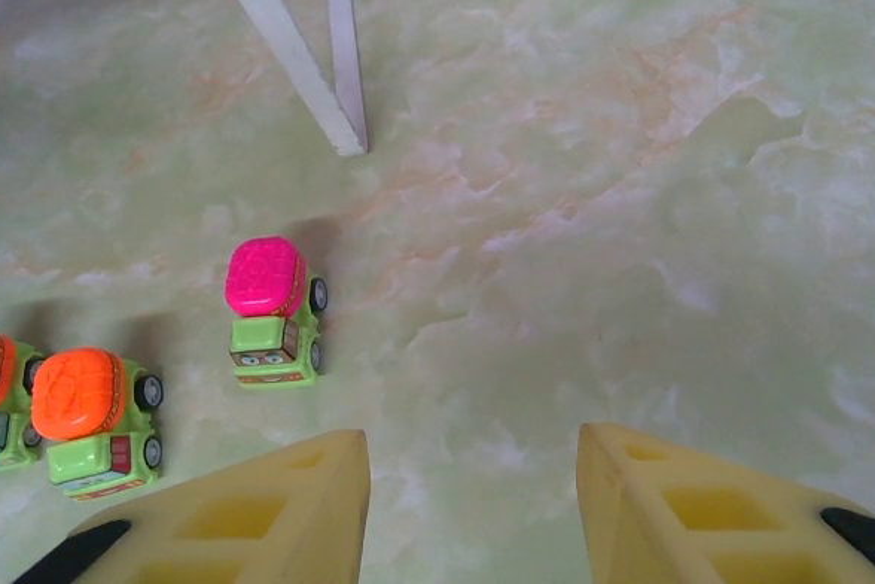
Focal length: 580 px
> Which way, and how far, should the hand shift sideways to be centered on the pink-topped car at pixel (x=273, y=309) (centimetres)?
6.8 centimetres to the left
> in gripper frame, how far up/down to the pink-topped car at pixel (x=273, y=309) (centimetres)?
3.8 centimetres down
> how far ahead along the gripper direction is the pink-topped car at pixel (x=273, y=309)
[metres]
approx. 0.102 metres
